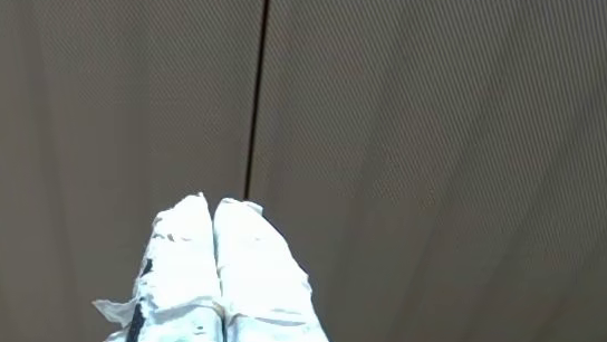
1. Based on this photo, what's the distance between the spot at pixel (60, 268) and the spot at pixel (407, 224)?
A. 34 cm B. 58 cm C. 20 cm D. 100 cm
C. 20 cm
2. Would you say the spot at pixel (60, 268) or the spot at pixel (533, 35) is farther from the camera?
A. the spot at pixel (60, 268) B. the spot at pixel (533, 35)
A. the spot at pixel (60, 268)
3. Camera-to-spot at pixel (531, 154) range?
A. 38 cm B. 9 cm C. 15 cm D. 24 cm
A. 38 cm
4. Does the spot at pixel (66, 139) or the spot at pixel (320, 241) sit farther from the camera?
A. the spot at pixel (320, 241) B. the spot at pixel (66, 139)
A. the spot at pixel (320, 241)
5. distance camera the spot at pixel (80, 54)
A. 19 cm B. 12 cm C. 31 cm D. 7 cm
C. 31 cm
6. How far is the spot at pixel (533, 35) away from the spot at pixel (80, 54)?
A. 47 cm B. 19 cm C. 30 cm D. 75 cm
B. 19 cm
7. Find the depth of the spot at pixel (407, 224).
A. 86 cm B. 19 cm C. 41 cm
C. 41 cm
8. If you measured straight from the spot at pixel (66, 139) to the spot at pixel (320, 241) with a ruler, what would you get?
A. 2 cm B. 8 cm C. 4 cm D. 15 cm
D. 15 cm
